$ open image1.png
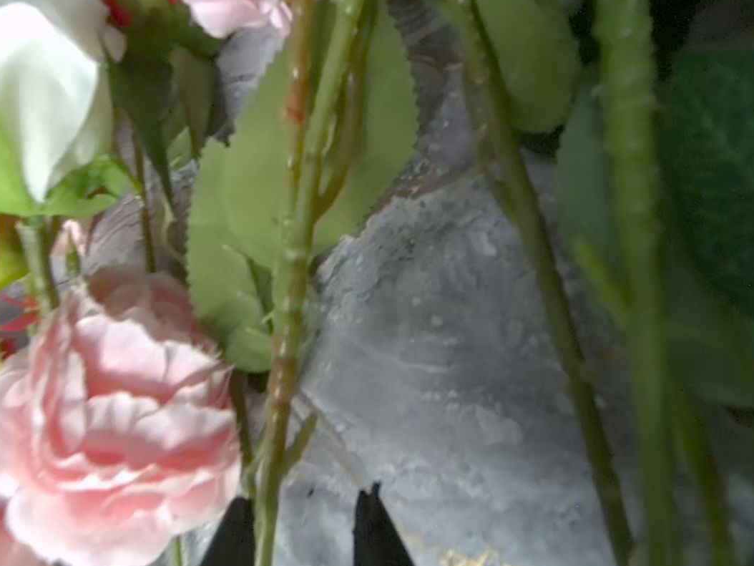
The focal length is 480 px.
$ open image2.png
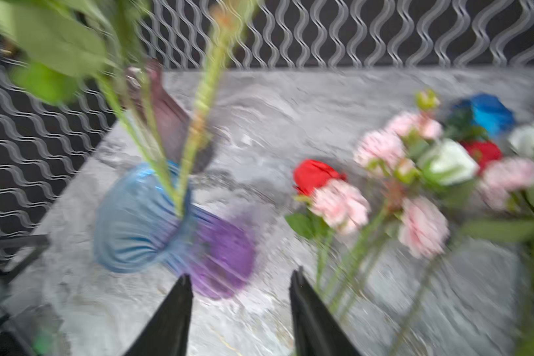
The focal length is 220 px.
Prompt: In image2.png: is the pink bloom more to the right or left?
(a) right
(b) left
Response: a

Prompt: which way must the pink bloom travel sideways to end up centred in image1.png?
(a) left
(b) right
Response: b

